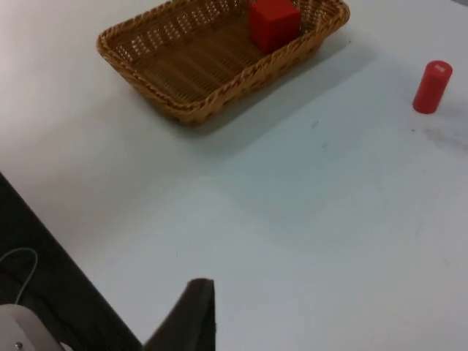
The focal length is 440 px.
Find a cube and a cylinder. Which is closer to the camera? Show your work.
Cube: at (274, 24), depth ≈ 56.9 cm
Cylinder: at (431, 87), depth ≈ 51.7 cm
Depths: 51.7 < 56.9
Closer: cylinder
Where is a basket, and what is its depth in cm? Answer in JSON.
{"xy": [191, 66], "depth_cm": 59.8}
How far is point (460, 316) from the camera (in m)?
0.39
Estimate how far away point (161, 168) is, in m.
0.51
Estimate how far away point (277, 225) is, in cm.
45.7
